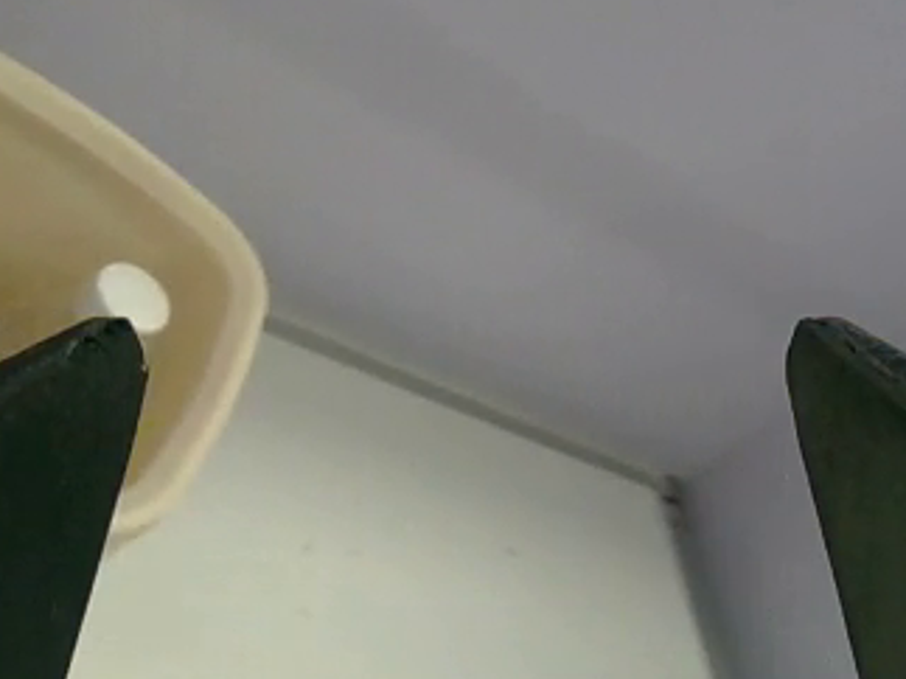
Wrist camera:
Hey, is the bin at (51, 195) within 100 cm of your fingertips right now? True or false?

True.

